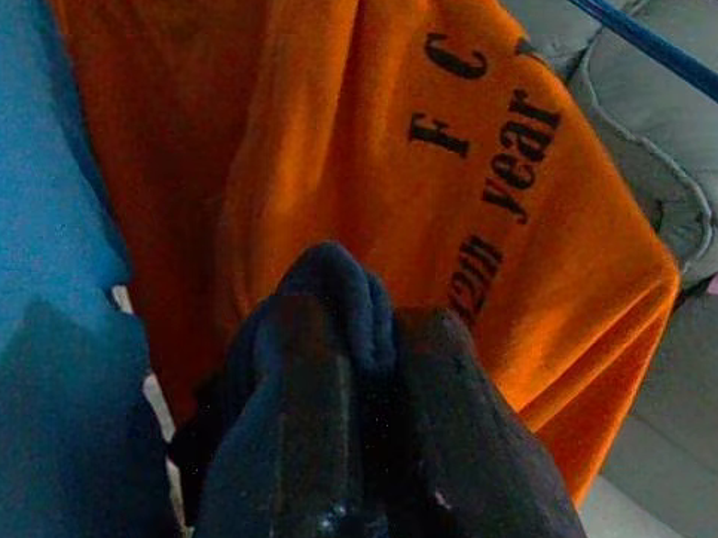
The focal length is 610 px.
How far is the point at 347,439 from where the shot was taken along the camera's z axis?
0.06m

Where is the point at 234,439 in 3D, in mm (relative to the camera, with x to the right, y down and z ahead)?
(-14, 19, 67)

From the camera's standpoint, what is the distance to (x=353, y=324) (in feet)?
0.26

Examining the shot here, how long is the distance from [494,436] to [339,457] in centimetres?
1.7

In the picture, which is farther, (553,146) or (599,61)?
(599,61)

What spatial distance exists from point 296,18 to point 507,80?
8.0cm

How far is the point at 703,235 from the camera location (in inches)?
23.34

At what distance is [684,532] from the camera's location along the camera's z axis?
0.84 m

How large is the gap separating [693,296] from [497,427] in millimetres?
653

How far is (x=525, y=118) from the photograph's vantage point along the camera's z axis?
0.23m

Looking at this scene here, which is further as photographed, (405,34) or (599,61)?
(599,61)

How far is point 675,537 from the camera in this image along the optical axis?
2.840ft

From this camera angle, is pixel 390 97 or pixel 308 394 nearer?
pixel 308 394

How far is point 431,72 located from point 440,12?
0.02 m

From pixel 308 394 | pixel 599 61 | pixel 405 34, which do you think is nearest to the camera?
pixel 308 394

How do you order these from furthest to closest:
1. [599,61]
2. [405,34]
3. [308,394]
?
[599,61] > [405,34] > [308,394]

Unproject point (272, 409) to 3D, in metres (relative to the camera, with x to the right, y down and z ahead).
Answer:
(-0.009, 0.015, 0.066)

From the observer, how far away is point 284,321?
0.08 meters

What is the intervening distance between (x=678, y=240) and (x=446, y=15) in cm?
49.3

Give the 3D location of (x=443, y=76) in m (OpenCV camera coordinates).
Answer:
(0.030, -0.069, 0.223)

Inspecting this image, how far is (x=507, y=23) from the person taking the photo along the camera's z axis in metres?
0.21

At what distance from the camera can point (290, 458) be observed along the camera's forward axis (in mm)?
60

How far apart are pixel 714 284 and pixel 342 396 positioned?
64.7cm
